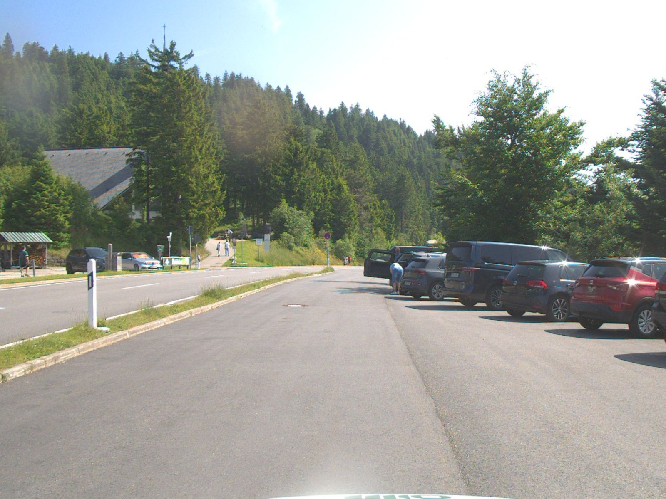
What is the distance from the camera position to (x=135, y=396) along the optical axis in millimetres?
7100

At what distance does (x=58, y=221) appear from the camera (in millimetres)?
61969

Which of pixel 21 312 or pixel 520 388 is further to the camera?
pixel 21 312

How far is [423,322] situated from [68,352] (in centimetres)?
782

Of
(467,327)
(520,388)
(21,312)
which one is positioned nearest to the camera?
(520,388)

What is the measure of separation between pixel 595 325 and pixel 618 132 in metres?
18.6

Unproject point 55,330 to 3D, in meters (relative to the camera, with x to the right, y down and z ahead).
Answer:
(-5.02, 1.40, 12.42)

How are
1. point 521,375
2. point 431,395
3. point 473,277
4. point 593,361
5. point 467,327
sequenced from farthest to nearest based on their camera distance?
point 473,277, point 467,327, point 593,361, point 521,375, point 431,395

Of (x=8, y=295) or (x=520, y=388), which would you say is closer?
(x=520, y=388)

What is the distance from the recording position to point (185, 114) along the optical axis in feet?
223

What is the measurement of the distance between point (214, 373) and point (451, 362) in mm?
3244

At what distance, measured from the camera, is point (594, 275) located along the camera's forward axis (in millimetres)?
13666

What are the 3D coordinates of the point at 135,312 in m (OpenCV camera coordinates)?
(-4.61, 1.40, 15.91)

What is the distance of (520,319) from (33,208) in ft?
188

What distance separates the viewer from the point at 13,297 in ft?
66.2

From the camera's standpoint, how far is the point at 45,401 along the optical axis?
22.6 ft

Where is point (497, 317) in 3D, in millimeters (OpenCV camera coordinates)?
(4036, 1585, 16381)

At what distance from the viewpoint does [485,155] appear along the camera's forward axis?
103 feet

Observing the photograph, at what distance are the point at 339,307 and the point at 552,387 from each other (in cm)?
1116

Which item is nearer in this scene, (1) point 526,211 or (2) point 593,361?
(2) point 593,361

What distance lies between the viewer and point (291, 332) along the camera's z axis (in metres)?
12.7

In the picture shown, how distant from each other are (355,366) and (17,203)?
61887mm

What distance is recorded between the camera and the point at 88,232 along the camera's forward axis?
66.8m
